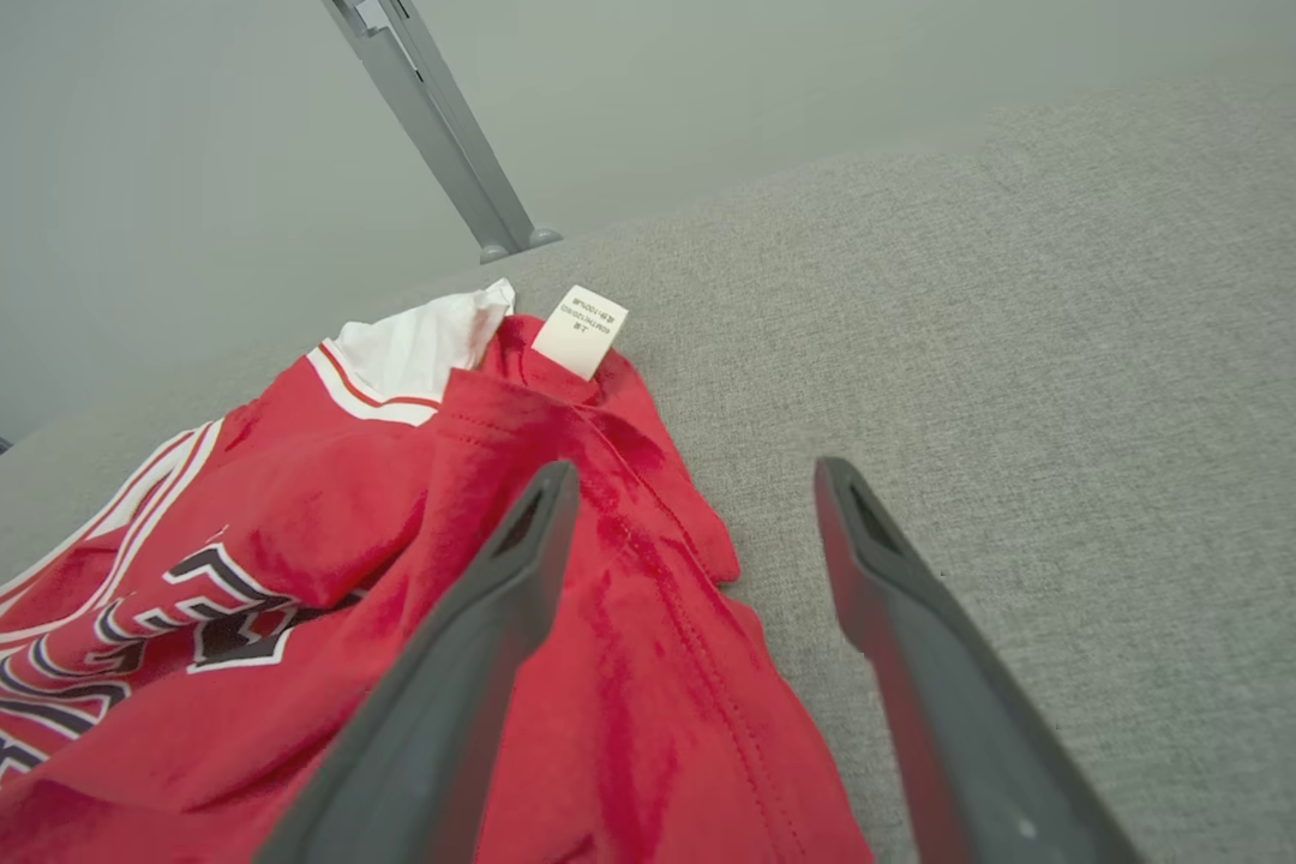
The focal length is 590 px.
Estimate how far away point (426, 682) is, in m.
0.07
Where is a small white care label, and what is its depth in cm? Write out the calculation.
Location: (573, 340)
Opposite edges: (560, 364), (599, 296)
Apparent size = √((599 - 560)² + (364 - 296)²) = 78 px
Physical size ≈ 3.1 cm
Distance = focal length × physical size / apparent size = 590 × 3.1 / 78 = 23.4 cm
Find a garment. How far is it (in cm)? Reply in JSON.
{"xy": [125, 727], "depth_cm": 17.5}
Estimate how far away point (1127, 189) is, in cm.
24.1
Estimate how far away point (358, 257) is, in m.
0.71
